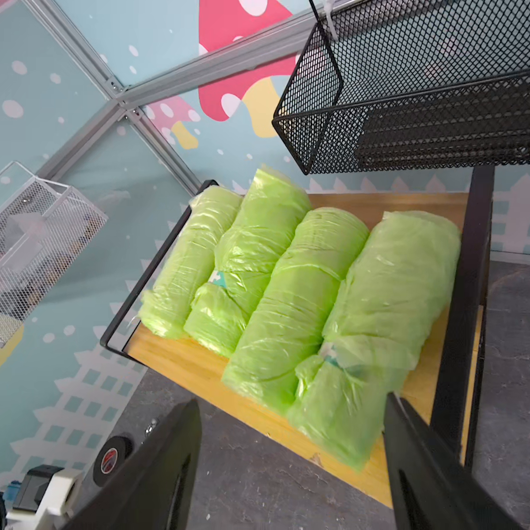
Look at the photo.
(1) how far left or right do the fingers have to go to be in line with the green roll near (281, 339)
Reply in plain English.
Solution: Best guess: 0.005 meters left.
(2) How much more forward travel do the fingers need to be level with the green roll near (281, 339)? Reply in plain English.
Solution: The green roll near (281, 339) is 0.070 meters ahead.
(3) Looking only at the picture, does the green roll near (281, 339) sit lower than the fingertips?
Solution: No.
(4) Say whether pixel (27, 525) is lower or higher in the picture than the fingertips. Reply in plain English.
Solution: In the picture, pixel (27, 525) appears lower than the fingertips.
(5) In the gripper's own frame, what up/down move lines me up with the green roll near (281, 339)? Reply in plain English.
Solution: Shift 0.028 meters down.
